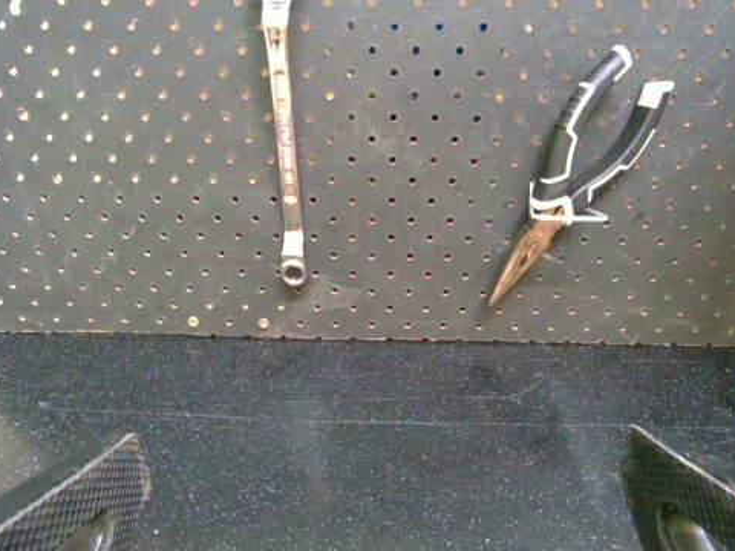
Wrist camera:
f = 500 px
Of point (160, 449) and point (559, 296), the camera is closer to point (160, 449).
Measured in 3D, the distance from point (264, 129) to point (432, 461) is 22.5 centimeters.
The camera sees the wrench located at (285, 146) at a depth of 30.6 centimeters.
In camera coordinates, the pliers located at (561, 158) has a depth of 29.8 centimeters.
Along the camera's viewing axis, point (264, 129) is 31.6 centimeters out.
The camera sees point (372, 121) at a depth of 31.1 centimeters.
Looking through the camera, point (282, 136) is about 30.4 centimeters away.
